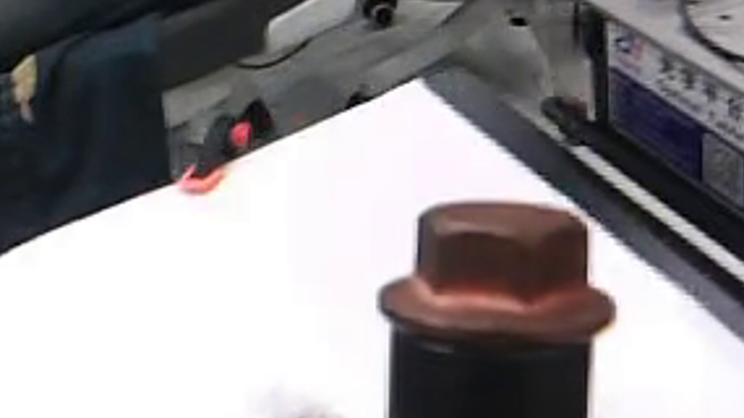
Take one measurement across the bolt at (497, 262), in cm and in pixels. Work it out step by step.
Real size: about 1.2 cm
Edges: (497, 205), (497, 335)
Apparent size = 335 - 205 = 130 px
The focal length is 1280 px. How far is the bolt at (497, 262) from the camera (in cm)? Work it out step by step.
Depth = focal length * real size / apparent size = 1280 * 1.2 / 130 = 11.8 cm
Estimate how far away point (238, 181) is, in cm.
67.8
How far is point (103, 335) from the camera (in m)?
0.586
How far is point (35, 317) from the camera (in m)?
0.604
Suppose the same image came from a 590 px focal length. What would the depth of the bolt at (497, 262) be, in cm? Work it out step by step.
Depth = focal length * real size / apparent size = 590 * 1.2 / 130 = 5.4 cm
